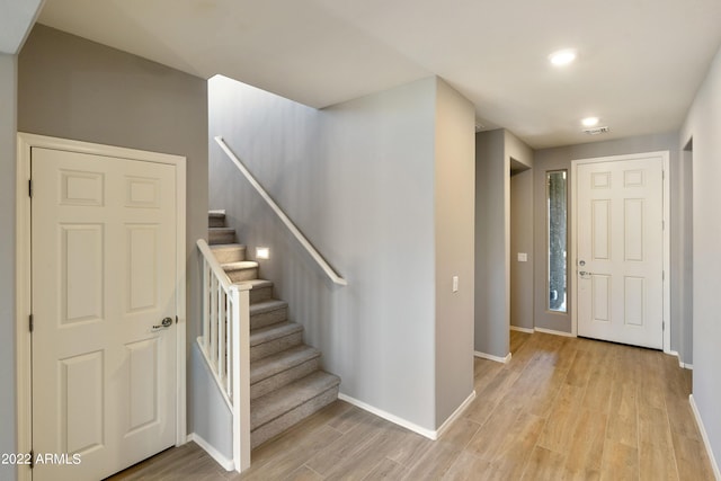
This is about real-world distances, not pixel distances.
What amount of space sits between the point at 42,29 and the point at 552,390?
14.5ft

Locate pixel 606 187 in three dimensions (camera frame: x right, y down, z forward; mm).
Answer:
(3100, -667, 4457)

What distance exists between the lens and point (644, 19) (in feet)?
5.88

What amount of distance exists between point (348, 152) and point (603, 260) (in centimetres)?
367

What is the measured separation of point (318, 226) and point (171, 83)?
154 cm

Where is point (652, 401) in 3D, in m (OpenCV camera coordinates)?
(2.49, 1.37, 3.01)

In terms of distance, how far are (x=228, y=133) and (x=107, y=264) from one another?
8.21 feet

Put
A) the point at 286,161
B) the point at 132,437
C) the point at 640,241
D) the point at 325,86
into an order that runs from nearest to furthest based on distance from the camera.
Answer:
the point at 132,437 → the point at 325,86 → the point at 286,161 → the point at 640,241

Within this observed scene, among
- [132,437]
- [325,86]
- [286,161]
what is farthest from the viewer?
[286,161]

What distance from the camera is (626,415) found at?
2.80 m

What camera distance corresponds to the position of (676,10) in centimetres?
172

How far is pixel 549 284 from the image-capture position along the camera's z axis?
4.86 meters

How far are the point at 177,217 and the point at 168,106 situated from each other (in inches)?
29.2

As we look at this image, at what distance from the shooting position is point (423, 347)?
2586 mm

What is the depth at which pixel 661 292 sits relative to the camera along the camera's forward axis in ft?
13.6

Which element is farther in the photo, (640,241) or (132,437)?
(640,241)

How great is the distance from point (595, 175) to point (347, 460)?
4425 millimetres

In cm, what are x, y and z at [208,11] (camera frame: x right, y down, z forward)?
(-74, -112, 174)

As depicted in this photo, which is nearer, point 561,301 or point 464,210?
point 464,210

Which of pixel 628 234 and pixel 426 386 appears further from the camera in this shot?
pixel 628 234

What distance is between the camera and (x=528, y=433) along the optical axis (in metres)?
2.56

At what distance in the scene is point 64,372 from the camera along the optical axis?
1938mm

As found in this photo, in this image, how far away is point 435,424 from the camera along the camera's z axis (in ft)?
8.32
